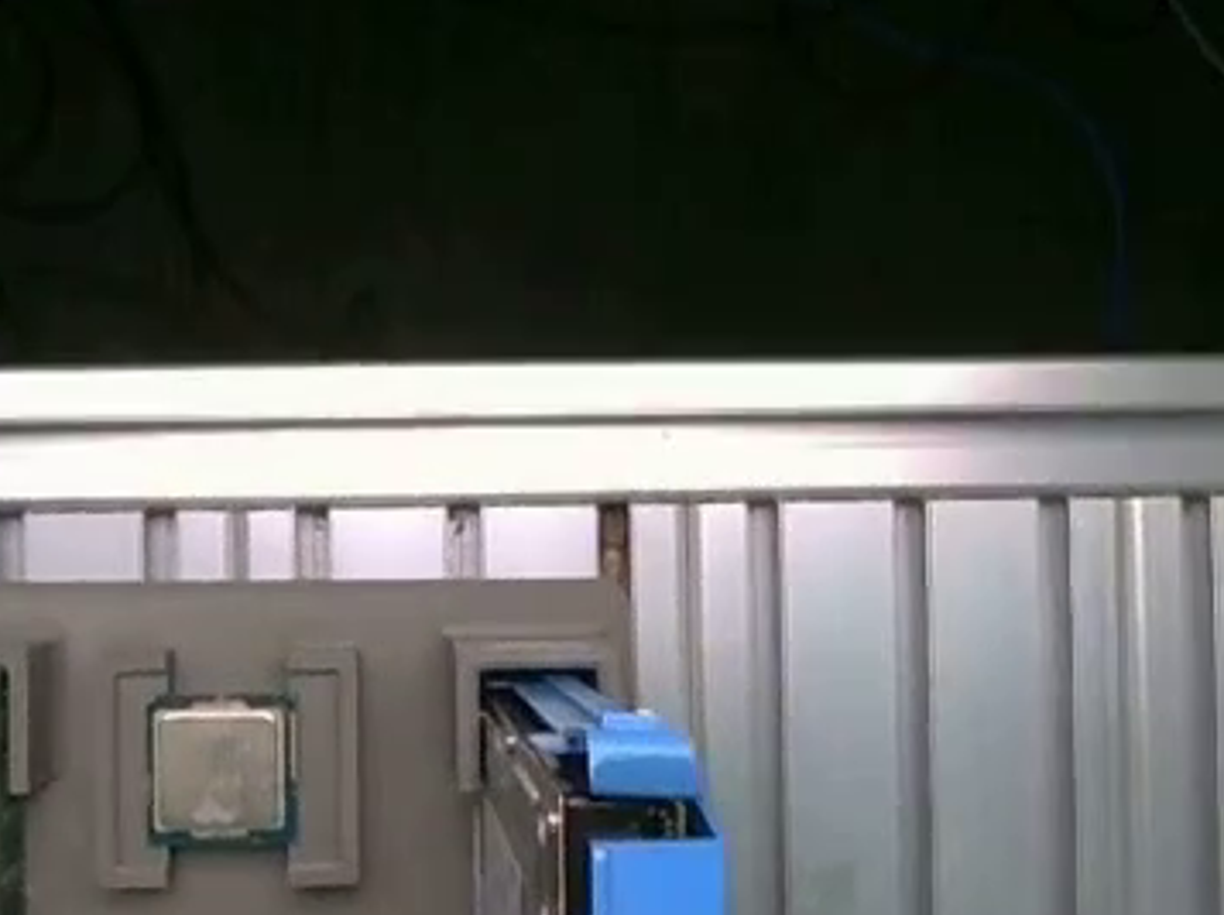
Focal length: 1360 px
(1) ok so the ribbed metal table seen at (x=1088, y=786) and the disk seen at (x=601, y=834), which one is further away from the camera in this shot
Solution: the ribbed metal table
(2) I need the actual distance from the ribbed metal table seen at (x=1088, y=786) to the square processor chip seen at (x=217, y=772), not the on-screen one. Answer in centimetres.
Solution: 23.1 centimetres
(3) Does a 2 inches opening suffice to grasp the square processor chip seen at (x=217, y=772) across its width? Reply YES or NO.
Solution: YES
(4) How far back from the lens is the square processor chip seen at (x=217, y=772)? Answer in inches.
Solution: 13.1 inches
